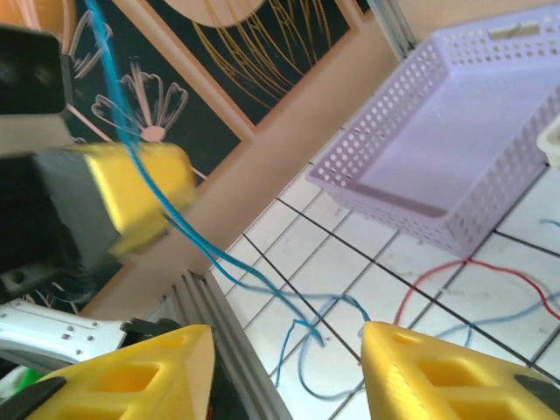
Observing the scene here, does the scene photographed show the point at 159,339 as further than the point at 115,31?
No

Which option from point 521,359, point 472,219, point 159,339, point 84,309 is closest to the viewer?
point 159,339

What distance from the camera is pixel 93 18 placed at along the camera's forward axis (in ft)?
1.834

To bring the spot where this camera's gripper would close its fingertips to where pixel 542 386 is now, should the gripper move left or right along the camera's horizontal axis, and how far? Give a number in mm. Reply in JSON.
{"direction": "right", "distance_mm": 44}

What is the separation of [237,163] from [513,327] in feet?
1.849

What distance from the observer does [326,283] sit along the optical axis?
475 mm

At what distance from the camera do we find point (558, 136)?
0.309 m

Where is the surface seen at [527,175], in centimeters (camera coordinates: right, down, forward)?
(26.5, -4.1, 36.7)

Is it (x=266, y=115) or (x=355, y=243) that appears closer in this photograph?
(x=355, y=243)

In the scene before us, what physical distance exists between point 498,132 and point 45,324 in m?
0.617

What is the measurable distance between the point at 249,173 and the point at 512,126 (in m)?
0.480

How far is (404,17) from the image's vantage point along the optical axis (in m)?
0.769

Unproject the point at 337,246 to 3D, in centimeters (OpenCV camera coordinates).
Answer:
(8.4, 4.8, 50.8)

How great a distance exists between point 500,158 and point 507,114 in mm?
177

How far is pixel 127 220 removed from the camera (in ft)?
0.476

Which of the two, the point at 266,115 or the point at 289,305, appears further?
the point at 266,115

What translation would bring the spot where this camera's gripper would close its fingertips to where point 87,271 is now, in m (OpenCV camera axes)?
(-0.097, -0.006, 0.075)

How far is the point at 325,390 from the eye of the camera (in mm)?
376

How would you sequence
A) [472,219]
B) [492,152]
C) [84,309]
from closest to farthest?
1. [472,219]
2. [492,152]
3. [84,309]

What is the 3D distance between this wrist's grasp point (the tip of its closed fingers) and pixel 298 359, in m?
0.362

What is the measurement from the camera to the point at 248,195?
0.763 meters

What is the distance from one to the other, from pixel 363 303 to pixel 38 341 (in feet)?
1.259

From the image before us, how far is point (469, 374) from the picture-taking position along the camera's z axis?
6.9 centimetres

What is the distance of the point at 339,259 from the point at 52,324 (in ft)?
1.221

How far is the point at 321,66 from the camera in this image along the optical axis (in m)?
0.754

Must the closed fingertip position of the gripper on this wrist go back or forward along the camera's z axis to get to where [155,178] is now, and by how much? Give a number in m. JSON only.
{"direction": "forward", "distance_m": 0.056}

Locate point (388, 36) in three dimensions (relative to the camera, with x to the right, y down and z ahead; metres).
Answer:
(0.253, -0.412, 0.796)
